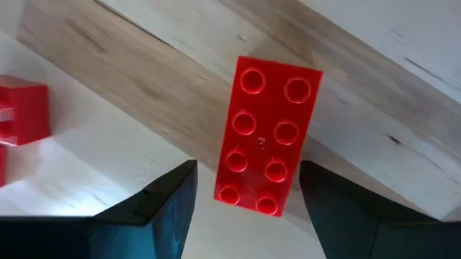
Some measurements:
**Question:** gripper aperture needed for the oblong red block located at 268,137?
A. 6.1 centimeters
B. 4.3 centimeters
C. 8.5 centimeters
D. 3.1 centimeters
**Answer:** D.

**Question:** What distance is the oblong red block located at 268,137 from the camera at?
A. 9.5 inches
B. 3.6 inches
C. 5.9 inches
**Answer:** B.

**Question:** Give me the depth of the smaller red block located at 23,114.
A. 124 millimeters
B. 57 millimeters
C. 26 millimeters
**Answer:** A.

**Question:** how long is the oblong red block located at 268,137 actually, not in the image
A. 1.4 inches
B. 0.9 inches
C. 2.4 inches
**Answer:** C.

